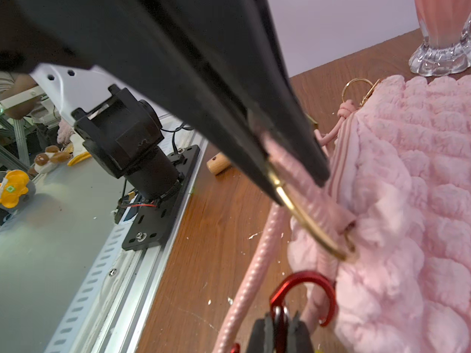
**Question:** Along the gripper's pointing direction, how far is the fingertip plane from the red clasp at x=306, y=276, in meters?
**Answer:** Approx. 0.010 m.

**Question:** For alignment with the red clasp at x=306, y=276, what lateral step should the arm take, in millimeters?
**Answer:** Right by 14 mm.

